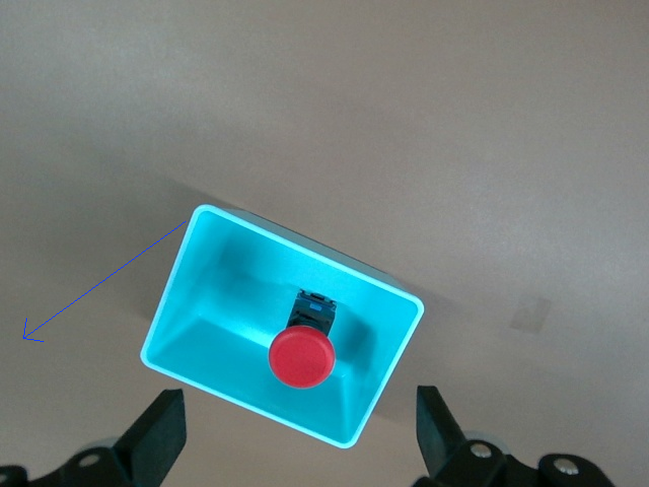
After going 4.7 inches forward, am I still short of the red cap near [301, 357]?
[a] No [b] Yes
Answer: a
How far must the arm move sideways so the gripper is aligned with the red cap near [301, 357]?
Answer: 0.2 inches left
